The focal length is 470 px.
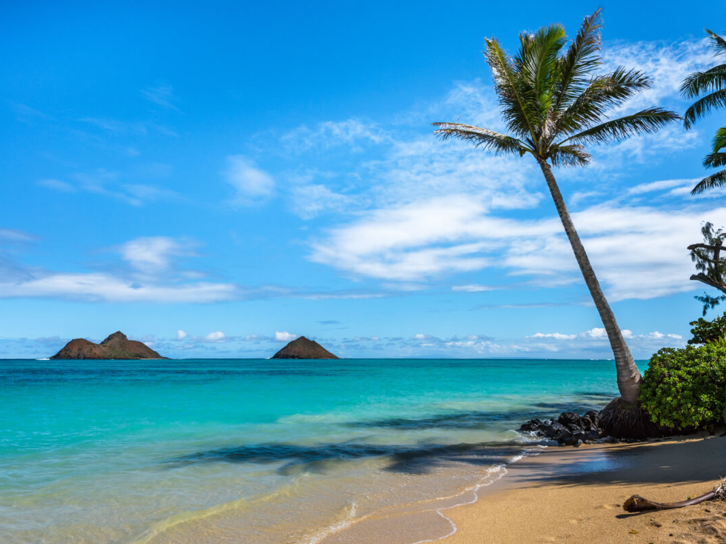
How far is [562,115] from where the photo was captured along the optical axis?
13166mm

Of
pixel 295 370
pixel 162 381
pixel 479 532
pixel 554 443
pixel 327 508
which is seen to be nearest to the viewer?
pixel 479 532

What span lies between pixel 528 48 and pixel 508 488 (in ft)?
36.4

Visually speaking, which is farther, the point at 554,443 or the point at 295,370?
the point at 295,370

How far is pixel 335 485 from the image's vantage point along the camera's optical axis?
821 cm

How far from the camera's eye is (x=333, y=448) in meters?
11.6

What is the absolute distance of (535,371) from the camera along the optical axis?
257 ft

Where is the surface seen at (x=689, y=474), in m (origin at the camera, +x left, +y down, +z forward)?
(-4.61, 2.87, 6.60)

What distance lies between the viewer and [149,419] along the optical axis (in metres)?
17.2

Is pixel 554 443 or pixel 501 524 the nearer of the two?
pixel 501 524

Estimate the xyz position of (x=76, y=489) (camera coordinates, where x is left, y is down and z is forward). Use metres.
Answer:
(4.86, 3.69, 8.05)

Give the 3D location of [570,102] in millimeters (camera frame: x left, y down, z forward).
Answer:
(-5862, -4789, 13233)

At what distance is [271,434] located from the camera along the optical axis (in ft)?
45.5

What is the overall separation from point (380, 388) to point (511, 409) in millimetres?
15255

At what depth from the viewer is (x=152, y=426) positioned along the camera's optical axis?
15.4m

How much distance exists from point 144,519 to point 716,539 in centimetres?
674

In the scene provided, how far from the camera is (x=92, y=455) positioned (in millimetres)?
10827

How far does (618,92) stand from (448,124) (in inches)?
184

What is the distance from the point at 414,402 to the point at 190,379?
30942 millimetres

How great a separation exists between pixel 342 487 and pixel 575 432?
7.14m

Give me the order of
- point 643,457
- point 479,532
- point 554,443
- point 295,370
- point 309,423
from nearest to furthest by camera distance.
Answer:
1. point 479,532
2. point 643,457
3. point 554,443
4. point 309,423
5. point 295,370

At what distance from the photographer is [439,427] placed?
49.1ft

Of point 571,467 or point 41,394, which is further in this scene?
point 41,394
